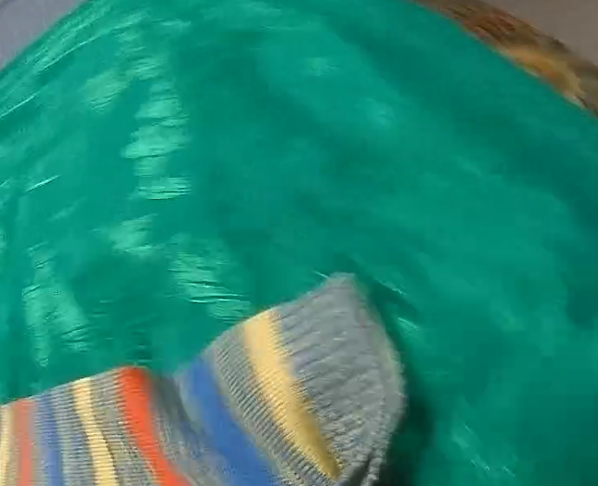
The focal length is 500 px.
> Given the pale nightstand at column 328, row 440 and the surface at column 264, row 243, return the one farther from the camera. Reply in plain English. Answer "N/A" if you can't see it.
N/A
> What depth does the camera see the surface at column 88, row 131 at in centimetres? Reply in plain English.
The surface at column 88, row 131 appears at a camera distance of 29.9 cm.
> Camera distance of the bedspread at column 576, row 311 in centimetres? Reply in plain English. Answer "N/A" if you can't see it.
The bedspread at column 576, row 311 lies at roughly 11.7 cm from the camera.
